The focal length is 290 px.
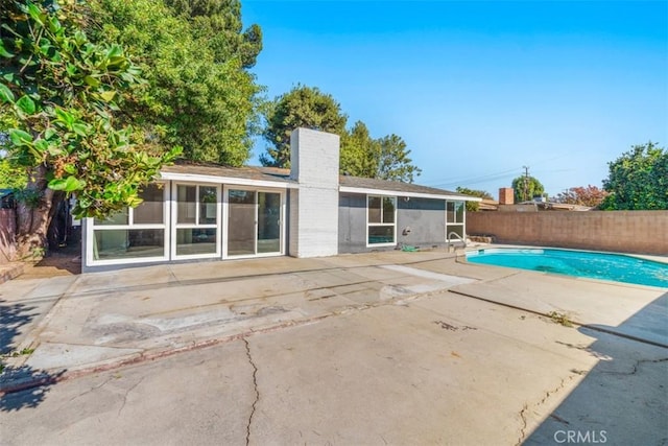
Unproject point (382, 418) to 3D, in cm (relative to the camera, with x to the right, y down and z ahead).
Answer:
(37, 148, 220)

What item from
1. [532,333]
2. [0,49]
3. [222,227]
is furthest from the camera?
[222,227]

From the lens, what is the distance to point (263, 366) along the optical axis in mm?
2930

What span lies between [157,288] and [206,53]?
821 centimetres

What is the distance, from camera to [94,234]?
23.1ft

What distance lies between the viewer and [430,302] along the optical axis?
5.17m

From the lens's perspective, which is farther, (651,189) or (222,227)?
(651,189)

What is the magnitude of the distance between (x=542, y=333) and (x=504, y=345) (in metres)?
0.80

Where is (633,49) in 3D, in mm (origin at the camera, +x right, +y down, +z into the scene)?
(9355, -5420, 9086)

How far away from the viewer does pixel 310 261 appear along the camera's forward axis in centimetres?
914

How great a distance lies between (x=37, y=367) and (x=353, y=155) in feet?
77.4

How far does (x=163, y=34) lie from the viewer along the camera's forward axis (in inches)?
341

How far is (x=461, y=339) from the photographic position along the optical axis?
3.62 metres

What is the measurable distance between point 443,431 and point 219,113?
1038cm

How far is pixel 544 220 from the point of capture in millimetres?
16062

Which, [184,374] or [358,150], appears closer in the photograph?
[184,374]

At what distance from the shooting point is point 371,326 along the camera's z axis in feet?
13.1

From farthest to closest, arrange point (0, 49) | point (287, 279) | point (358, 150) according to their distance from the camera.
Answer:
point (358, 150), point (287, 279), point (0, 49)

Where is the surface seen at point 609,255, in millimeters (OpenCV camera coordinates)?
(12377, 1456, 13070)

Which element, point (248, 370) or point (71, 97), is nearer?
point (71, 97)

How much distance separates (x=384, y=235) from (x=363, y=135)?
1815cm

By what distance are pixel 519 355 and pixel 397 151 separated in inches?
1155

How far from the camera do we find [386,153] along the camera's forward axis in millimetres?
30688
